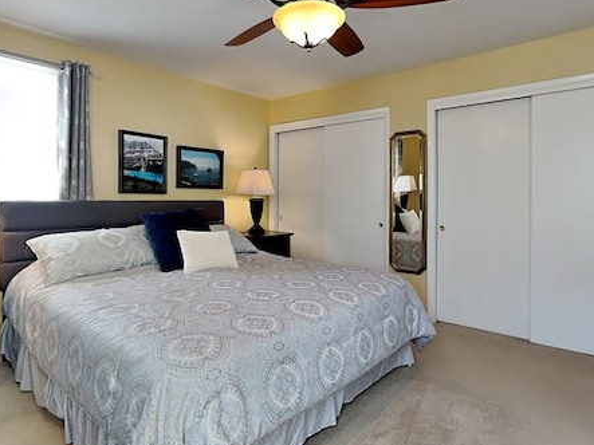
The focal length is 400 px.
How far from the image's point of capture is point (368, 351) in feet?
6.89

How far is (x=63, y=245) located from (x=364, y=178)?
9.89 ft

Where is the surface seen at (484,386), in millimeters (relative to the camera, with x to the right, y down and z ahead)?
(1186, 1044, 2626)

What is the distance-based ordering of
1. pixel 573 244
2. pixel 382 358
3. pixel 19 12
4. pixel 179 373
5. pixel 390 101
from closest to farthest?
pixel 179 373 → pixel 382 358 → pixel 19 12 → pixel 573 244 → pixel 390 101

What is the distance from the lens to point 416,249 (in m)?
4.09

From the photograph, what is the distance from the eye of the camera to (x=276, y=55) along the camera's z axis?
3.59 meters

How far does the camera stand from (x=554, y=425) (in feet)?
7.19

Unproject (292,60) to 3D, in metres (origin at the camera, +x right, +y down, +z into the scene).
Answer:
(-0.04, -1.50, 3.73)

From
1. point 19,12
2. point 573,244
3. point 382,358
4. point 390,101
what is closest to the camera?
point 382,358

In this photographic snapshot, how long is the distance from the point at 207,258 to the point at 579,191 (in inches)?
115

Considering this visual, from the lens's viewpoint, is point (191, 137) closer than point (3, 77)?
No

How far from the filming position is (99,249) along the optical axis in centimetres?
264

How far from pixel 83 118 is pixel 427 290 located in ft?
11.4

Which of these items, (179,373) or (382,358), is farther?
(382,358)

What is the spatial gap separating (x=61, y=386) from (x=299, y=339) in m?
1.14

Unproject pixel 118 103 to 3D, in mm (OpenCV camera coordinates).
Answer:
(-1615, -1073, 3539)

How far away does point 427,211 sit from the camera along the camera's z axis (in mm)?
4003

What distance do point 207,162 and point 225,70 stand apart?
0.99 m

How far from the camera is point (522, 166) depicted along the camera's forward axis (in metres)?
3.56

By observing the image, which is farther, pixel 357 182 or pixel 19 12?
pixel 357 182

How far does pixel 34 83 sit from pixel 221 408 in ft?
9.95

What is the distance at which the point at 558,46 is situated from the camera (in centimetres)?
331

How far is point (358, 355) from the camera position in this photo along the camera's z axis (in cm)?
202
